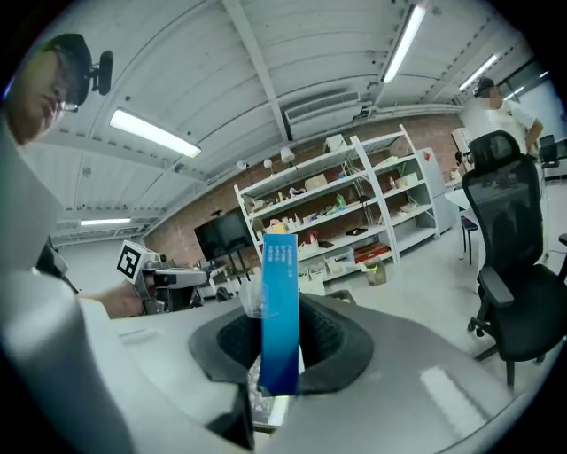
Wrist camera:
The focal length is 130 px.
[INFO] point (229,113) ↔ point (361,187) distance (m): 2.43
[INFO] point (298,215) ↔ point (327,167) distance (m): 1.00
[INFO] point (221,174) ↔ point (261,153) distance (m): 0.93
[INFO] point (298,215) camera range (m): 2.36
